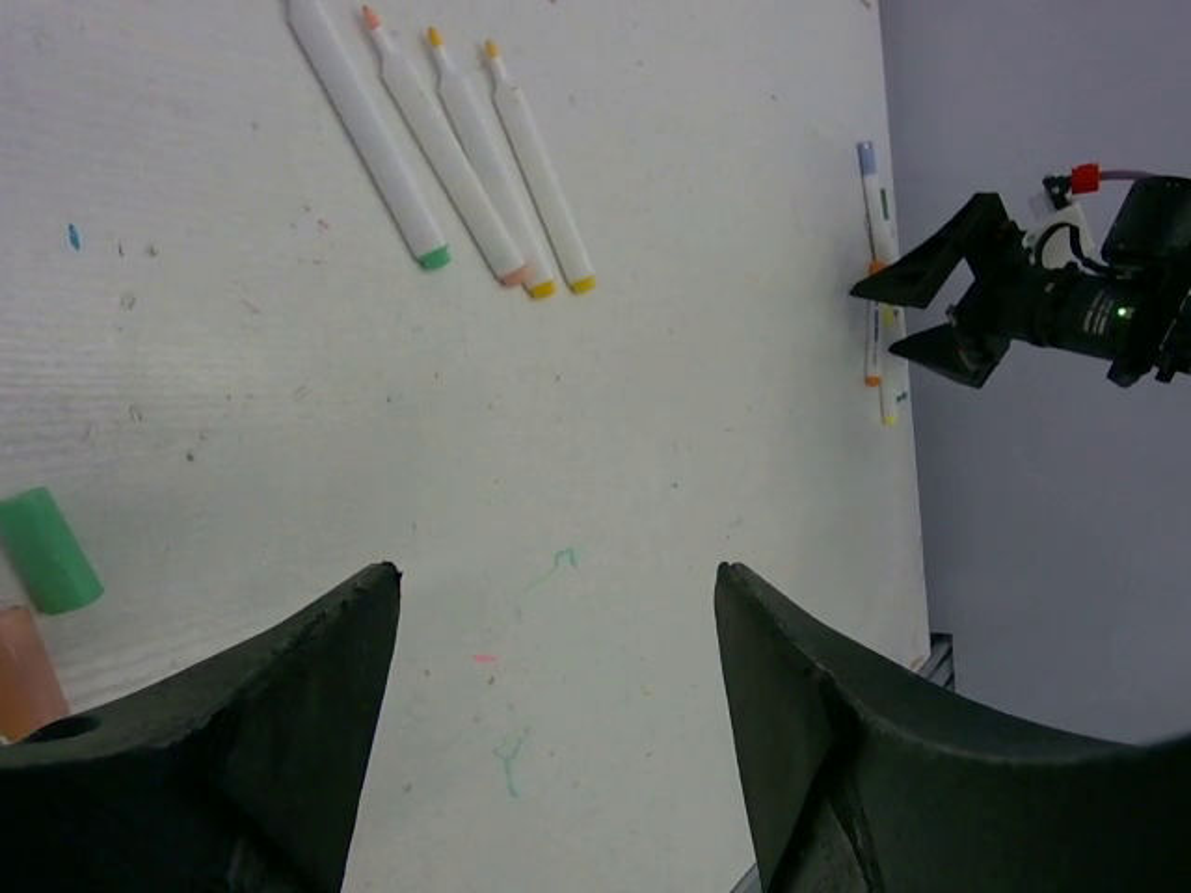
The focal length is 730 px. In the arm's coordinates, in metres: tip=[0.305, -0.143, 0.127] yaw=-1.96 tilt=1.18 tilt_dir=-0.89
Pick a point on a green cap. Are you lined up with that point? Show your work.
Green cap: at (51, 566)
Going straight down, the gripper lands at: (282, 555)
Error right in the picture ≈ -0.062 m
Error up in the picture ≈ -0.001 m
Picture right, in the arm's axes = (cos(yaw), sin(yaw)) = (cos(-1.96), sin(-1.96)) = (-0.379, -0.925)
Picture up, in the arm's axes = (-sin(yaw), cos(yaw)) = (0.925, -0.379)
Move = error right * picture right + error up * picture up = -0.062 * (-0.379, -0.925) + (-0.001) * (0.925, -0.379) = (0.023, 0.058) m
Goal = tip + move = (0.305, -0.143) + (0.023, 0.058) = (0.328, -0.085) m
Distance to move = sqrt(0.023^2 + 0.058^2) = 0.062 m
Lined up (within 0.02 m)? 0.062 >= 0.02, so no
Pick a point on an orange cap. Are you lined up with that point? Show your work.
Orange cap: at (30, 693)
Going straight down, the gripper lands at: (282, 555)
Error right in the picture ≈ -0.064 m
Error up in the picture ≈ -0.031 m
Picture right, in the arm's axes = (cos(yaw), sin(yaw)) = (cos(-1.96), sin(-1.96)) = (-0.379, -0.925)
Picture up, in the arm's axes = (-sin(yaw), cos(yaw)) = (0.925, -0.379)
Move = error right * picture right + error up * picture up = -0.064 * (-0.379, -0.925) + (-0.031) * (0.925, -0.379) = (-0.004, 0.071) m
Goal = tip + move = (0.305, -0.143) + (-0.004, 0.071) = (0.301, -0.072) m
Distance to move = sqrt((-0.004)^2 + 0.071^2) = 0.071 m
Lined up (within 0.02 m)? 0.071 >= 0.02, so no
